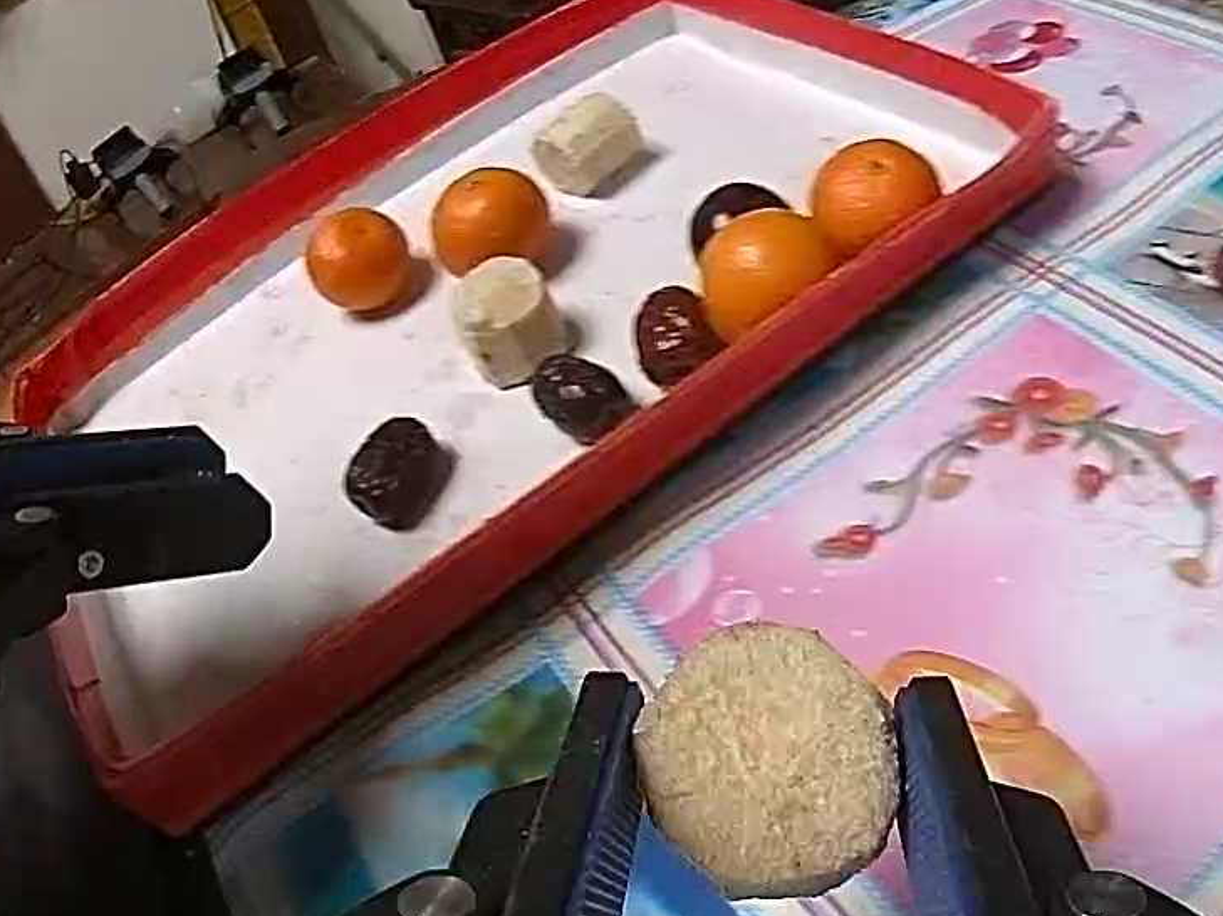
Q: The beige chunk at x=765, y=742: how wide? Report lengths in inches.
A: 1.2
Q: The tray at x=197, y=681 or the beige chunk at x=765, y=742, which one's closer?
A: beige chunk
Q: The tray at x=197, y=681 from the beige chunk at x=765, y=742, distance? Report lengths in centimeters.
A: 18.5
